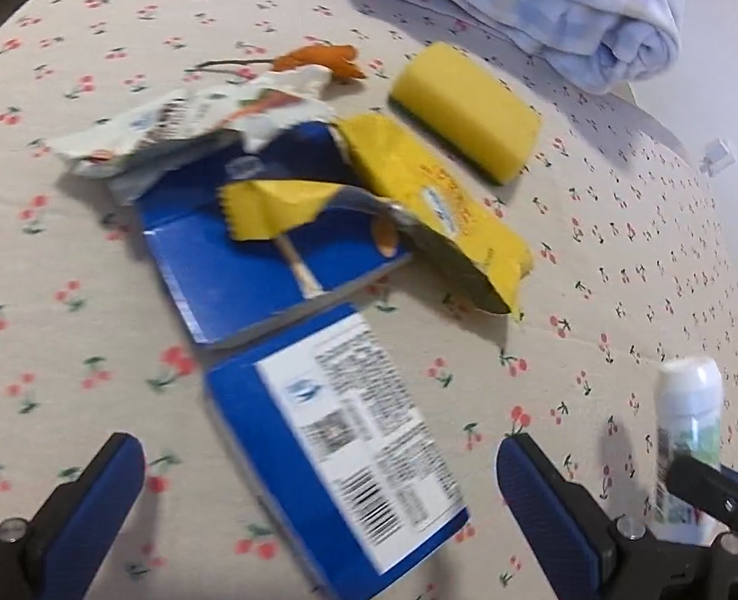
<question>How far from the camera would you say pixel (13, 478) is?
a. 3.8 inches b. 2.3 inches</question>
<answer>a</answer>
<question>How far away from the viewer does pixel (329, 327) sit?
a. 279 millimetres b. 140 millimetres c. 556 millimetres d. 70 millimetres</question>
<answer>b</answer>
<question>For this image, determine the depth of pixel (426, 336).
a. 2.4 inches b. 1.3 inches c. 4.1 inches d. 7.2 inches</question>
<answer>d</answer>
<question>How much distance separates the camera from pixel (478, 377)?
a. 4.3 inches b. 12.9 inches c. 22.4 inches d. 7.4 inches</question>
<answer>d</answer>
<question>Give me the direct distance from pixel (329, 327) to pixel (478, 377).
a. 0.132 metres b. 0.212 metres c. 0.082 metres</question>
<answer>c</answer>
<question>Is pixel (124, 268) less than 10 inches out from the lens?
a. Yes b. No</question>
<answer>a</answer>
